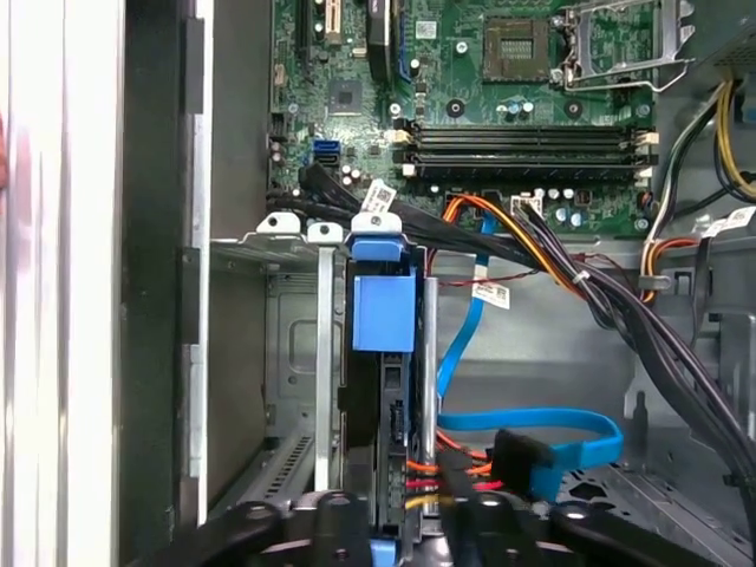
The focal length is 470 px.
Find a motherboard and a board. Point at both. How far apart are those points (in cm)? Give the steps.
Motherboard: pixel (442, 99), depth ≈ 30.1 cm
Board: pixel (442, 32), depth ≈ 30.2 cm
Difference in the image plane ≈ 4.4 cm
Depth difference = 30.2 − 30.1 = 0.1 cm
Distance = √(difference in the image plane² + depth difference²) = √(4.4² + 0.1²) = 4.4 cm
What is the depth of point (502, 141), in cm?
29.2
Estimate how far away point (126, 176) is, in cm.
14.9
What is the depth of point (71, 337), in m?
0.33
